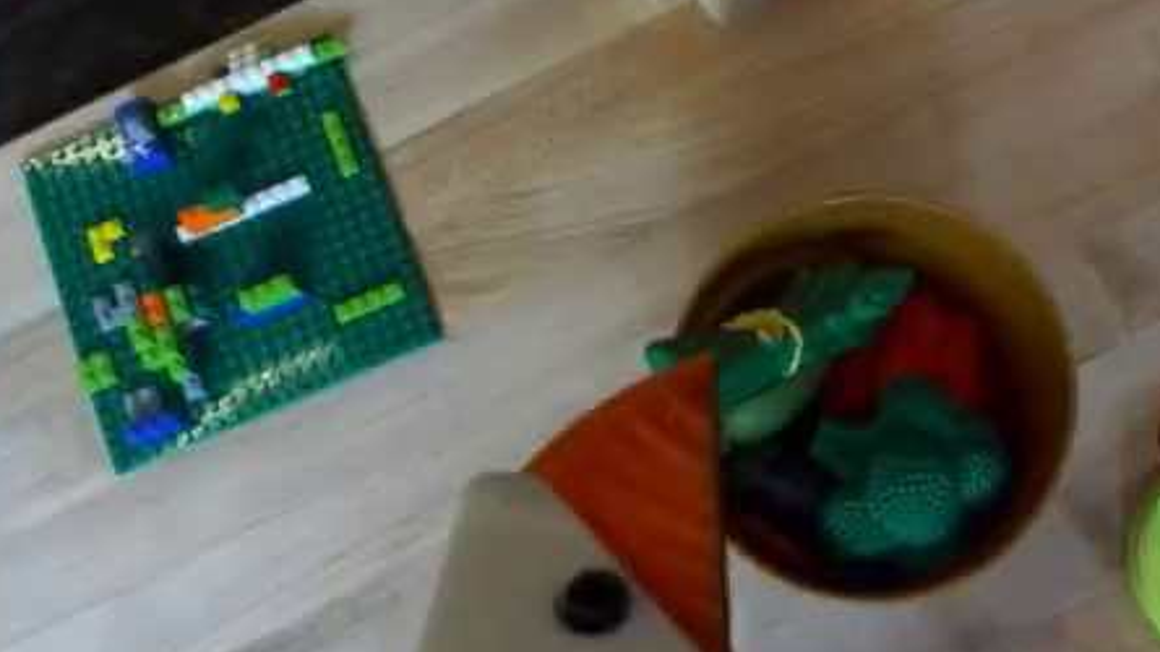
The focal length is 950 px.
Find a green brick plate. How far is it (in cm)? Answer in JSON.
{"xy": [228, 241], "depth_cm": 46.1}
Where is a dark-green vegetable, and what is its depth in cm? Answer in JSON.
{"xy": [814, 322], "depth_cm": 36.6}
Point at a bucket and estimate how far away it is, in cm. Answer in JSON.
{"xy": [1036, 358], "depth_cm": 35.7}
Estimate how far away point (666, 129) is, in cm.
46.7
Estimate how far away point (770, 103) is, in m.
0.466
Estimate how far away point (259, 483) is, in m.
0.437
